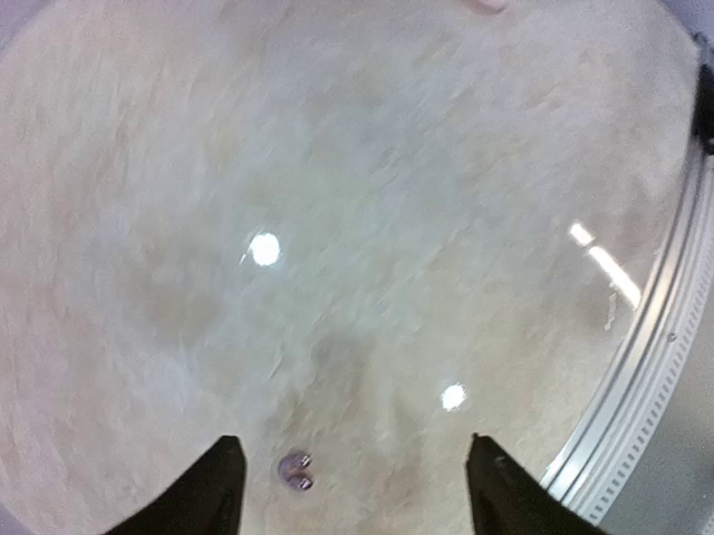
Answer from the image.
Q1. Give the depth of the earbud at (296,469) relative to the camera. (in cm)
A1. 25.8 cm

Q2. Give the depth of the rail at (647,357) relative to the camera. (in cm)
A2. 31.4 cm

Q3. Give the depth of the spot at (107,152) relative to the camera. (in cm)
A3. 25.7 cm

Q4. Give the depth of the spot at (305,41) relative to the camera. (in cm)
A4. 28.9 cm

